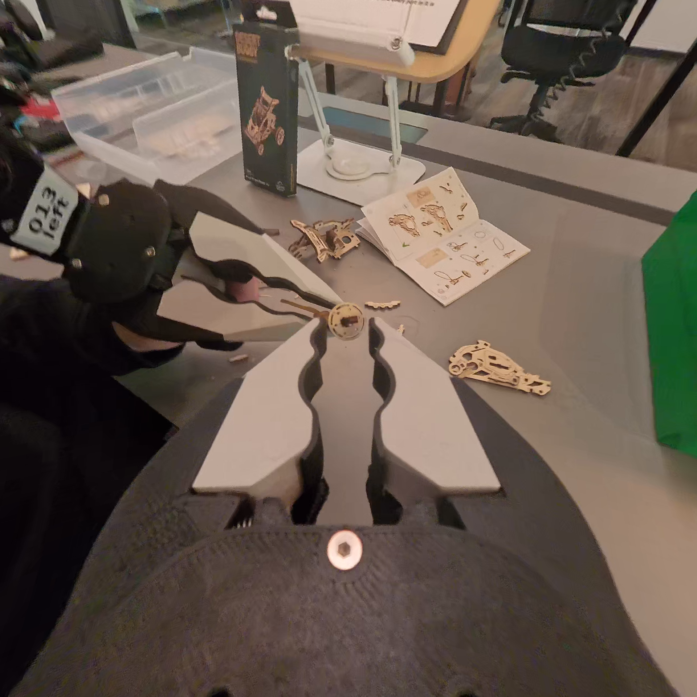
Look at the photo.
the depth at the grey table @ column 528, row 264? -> Roughly 380 mm
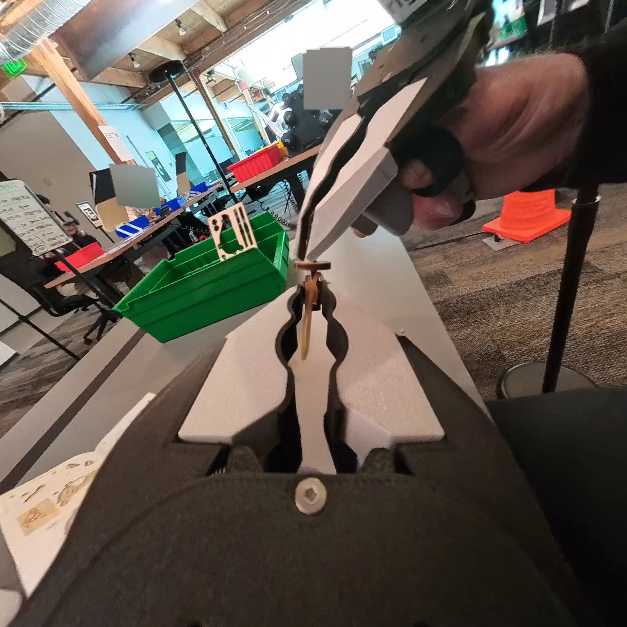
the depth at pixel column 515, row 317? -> Roughly 1045 mm
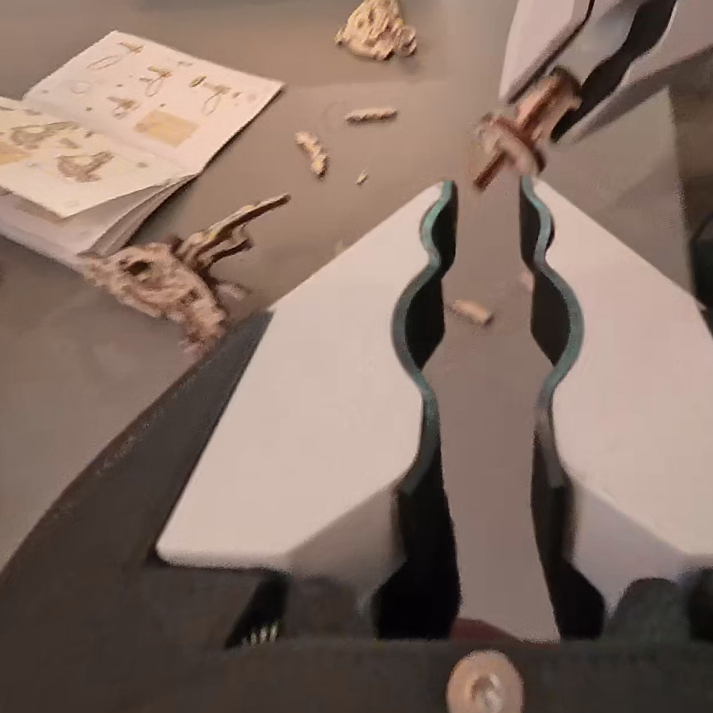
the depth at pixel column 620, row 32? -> Roughly 179 mm
